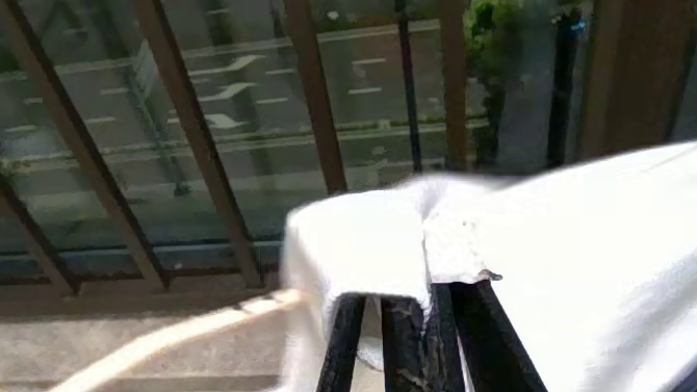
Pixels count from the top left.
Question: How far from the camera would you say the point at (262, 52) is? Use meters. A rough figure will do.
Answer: 0.65 m

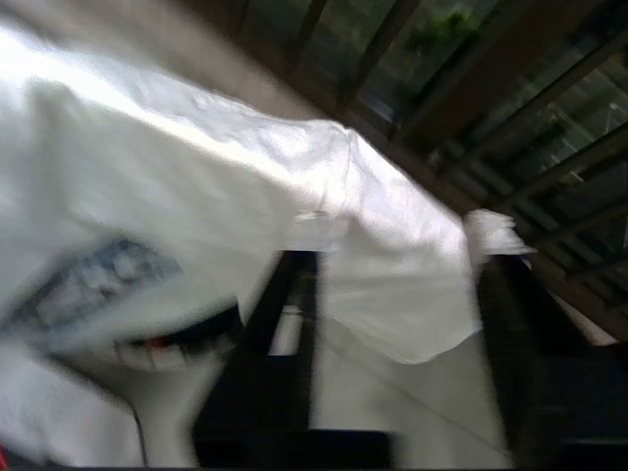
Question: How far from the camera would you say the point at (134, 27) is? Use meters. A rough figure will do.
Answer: 0.88 m

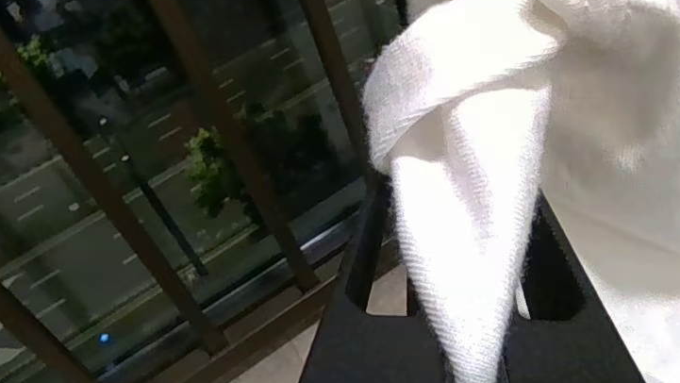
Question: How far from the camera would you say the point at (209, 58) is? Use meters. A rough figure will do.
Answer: 0.61 m

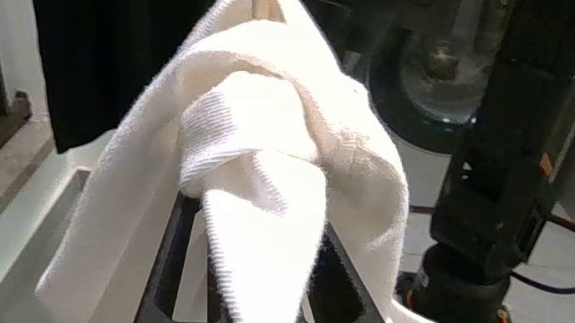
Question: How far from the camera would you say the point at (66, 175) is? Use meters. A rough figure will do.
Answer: 1.40 m

